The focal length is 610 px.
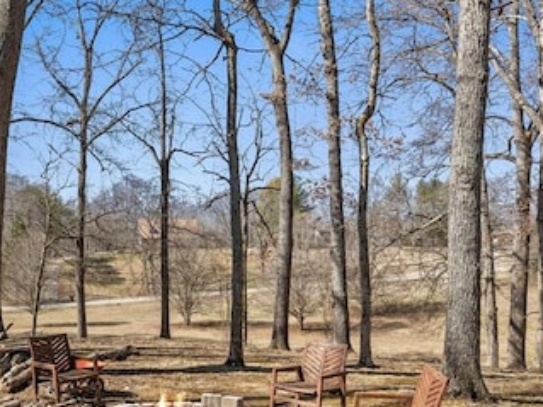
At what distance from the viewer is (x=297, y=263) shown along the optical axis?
2955 centimetres

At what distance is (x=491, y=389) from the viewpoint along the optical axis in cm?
863

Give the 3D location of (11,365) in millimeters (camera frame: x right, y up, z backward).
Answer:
(-3185, -1974, -6956)

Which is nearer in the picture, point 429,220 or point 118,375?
point 118,375

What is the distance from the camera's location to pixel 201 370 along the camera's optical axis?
28.6 ft

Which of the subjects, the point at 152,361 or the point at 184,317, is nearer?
the point at 152,361

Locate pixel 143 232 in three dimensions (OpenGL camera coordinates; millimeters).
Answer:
(-4755, -1076, -22066)

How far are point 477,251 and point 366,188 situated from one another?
158 inches

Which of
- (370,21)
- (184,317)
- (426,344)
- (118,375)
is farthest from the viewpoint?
(184,317)

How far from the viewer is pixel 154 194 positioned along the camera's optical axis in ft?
59.4

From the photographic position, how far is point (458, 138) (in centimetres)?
768

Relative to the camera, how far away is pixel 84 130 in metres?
16.3

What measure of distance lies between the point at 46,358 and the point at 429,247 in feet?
41.4

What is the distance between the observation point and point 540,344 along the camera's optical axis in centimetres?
1607

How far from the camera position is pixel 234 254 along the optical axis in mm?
8832

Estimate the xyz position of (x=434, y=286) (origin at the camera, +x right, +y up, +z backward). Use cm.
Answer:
(421, -223, -1648)

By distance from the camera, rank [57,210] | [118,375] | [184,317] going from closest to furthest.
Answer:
[118,375] < [57,210] < [184,317]

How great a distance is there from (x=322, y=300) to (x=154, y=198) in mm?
13553

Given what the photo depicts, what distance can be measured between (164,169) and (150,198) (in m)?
1.56

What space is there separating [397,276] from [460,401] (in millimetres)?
19287

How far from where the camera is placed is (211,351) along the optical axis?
11395mm

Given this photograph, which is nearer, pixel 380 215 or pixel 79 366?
pixel 79 366

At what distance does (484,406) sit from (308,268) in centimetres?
2217
